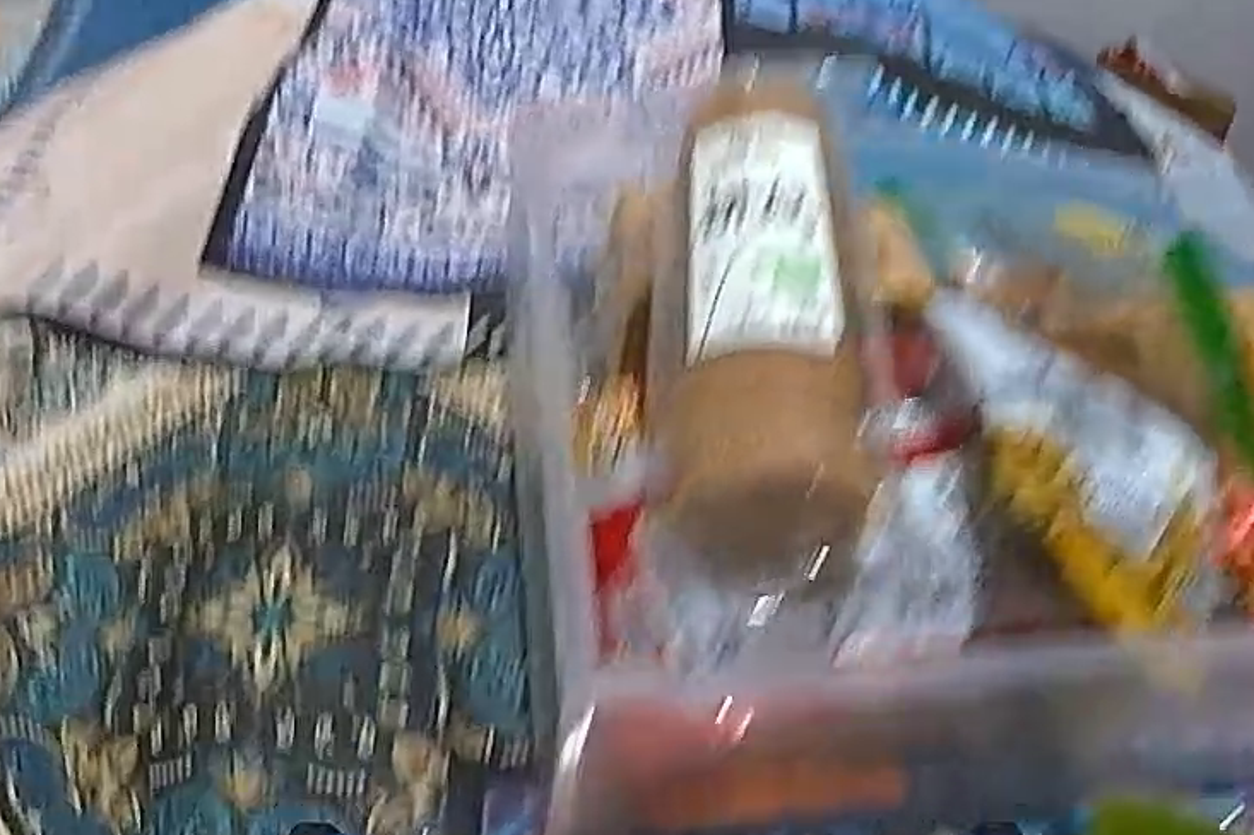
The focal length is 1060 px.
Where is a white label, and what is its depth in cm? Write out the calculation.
Location: (758, 187)
Edges: (690, 242), (829, 230)
Apparent size = sqrt((829 - 690)^2 + (242 - 230)^2) = 140 px
Actual size: about 2.5 cm
Depth = focal length * actual size / apparent size = 1060 * 2.5 / 140 = 18.9 cm
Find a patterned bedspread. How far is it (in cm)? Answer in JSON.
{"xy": [93, 550], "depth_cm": 23.2}
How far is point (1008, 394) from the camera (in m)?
0.180
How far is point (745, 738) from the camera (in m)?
0.152
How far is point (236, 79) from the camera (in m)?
0.321
